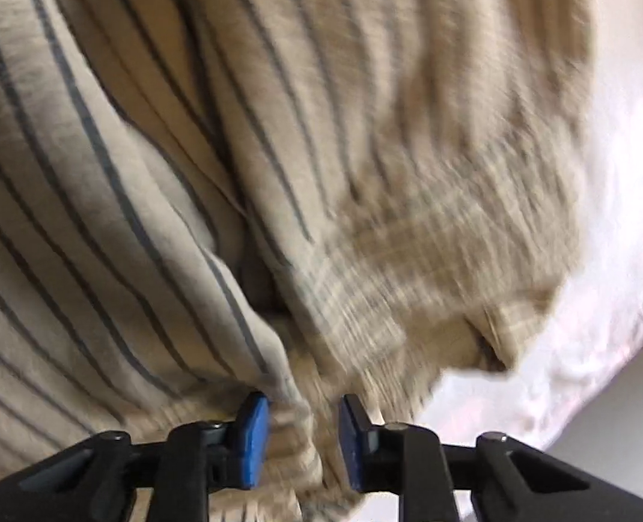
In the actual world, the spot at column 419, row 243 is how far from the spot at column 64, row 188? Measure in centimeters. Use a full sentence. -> A straight line from the spot at column 419, row 243 to the spot at column 64, row 188 would be 13.0 centimeters long.
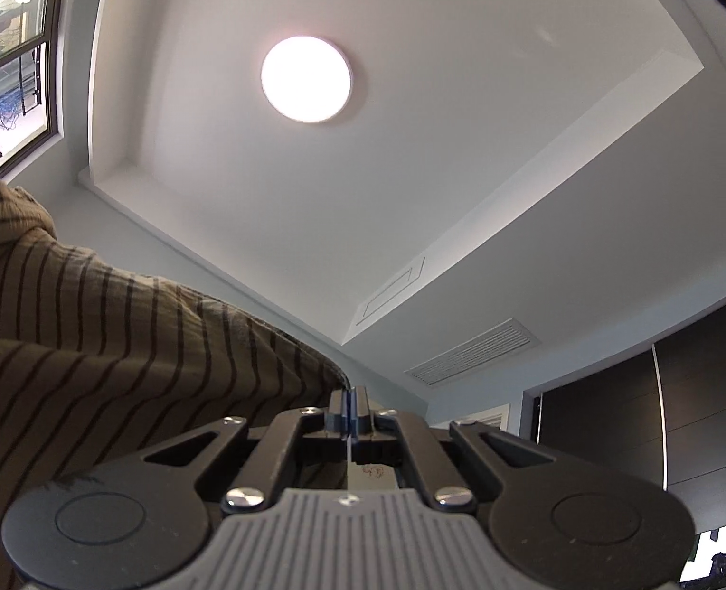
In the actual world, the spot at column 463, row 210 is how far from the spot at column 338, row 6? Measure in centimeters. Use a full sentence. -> A straight line from the spot at column 463, row 210 to the spot at column 338, row 6 would be 124.7 centimeters long.
